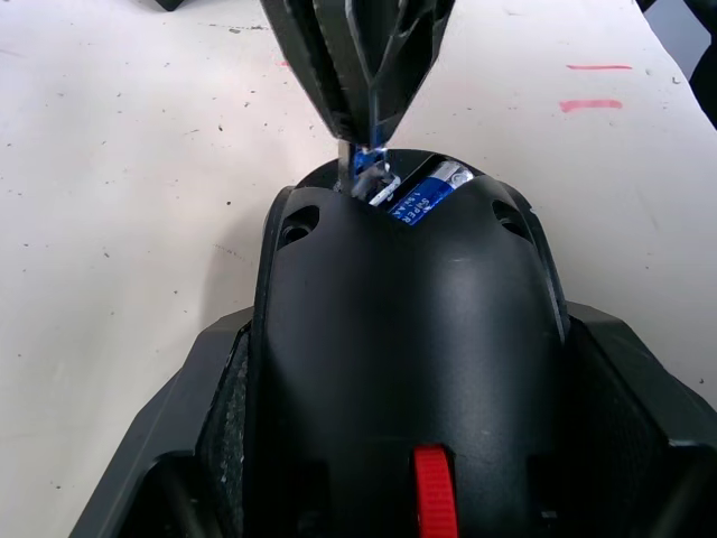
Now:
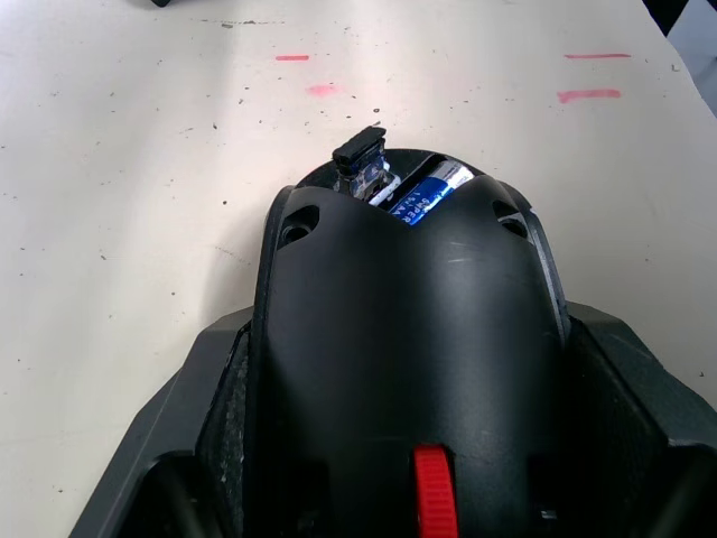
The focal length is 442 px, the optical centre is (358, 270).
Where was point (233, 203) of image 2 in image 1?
[237, 204]
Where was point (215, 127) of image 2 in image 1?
[221, 129]
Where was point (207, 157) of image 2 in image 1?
[212, 158]
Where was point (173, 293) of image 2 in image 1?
[175, 291]
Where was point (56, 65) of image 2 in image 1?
[64, 66]
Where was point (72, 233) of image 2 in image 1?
[75, 230]
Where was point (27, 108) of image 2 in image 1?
[34, 106]
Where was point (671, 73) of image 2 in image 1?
[672, 85]
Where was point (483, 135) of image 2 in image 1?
[486, 141]
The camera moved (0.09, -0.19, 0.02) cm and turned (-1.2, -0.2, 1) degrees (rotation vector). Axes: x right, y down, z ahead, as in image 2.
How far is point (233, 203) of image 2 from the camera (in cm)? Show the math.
Same point in image 1: (237, 204)
Lens distortion: small
Corrected for the turn = (237, 204) rotated by (1.2, 0.2, -1) degrees = (237, 197)
Parallax in y = 197 - 203 = -6 px, too small to triangulate
Estimated depth ~ 11.9 cm
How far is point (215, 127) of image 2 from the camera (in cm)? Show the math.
Same point in image 1: (221, 129)
Lens distortion: small
Corrected for the turn = (221, 129) rotated by (1.2, 0.2, -1) degrees = (219, 121)
Parallax in y = 121 - 127 = -6 px, too small to triangulate
Estimated depth ~ 13.4 cm
